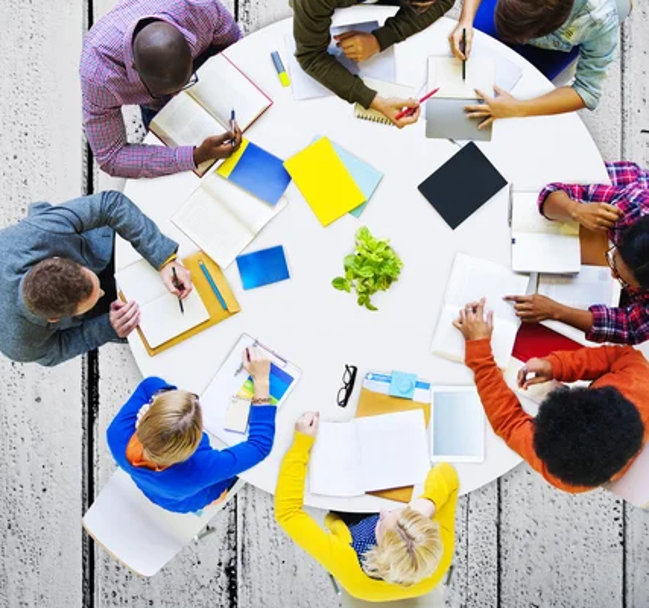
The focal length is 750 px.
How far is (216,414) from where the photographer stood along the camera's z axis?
2063mm

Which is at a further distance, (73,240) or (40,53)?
(40,53)

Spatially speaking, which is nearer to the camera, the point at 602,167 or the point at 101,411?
the point at 602,167

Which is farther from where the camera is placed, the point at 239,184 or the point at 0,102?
the point at 0,102

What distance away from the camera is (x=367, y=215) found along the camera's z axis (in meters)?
2.02

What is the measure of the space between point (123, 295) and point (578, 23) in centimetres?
146

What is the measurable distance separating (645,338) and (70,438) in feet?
6.54

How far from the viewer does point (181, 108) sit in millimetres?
2053

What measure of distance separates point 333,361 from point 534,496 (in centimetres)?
115

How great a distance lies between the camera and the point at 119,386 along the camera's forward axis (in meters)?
2.77

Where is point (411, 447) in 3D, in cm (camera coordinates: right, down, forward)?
(23, 38, 201)

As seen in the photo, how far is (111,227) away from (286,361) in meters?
0.59

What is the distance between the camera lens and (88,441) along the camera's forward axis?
2.79 m

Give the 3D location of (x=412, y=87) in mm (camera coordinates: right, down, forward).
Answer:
(244, -600, 2035)

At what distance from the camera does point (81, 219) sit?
201cm

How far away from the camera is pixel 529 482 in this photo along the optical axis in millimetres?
2716

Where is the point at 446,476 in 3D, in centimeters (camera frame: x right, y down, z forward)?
(32, 46, 199)

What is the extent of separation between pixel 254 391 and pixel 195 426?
231 millimetres

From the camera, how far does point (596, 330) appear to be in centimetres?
200

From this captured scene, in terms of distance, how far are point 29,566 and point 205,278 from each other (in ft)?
4.88

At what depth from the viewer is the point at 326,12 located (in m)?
1.96
